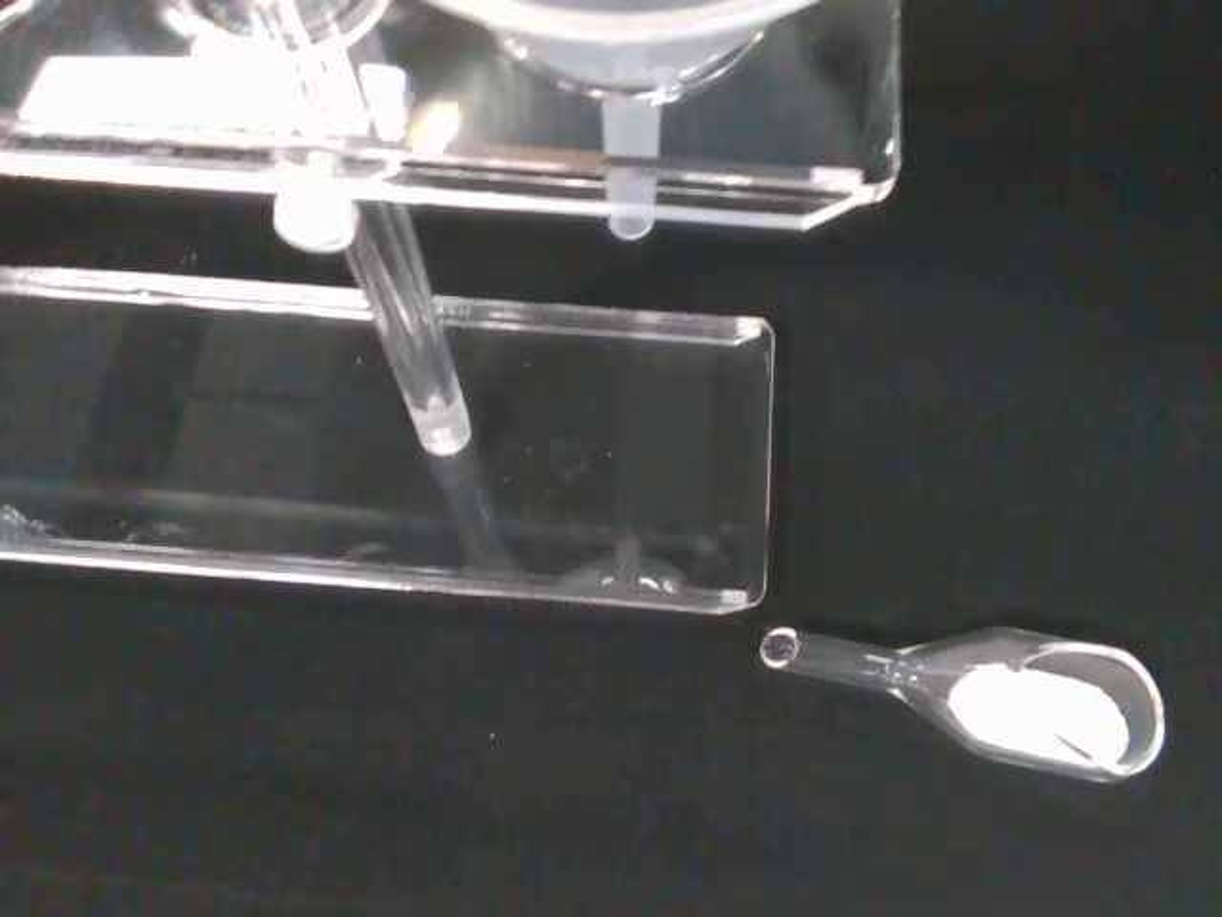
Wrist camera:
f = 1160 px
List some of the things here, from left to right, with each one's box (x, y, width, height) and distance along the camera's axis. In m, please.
1. clear acrylic stand: [0, 0, 899, 613]; 0.361 m
2. glass weighing funnel: [428, 0, 389, 239]; 0.161 m
3. glass weighing funnel: [760, 627, 405, 154]; 0.324 m
4. white powder: [947, 665, 181, 101]; 0.323 m

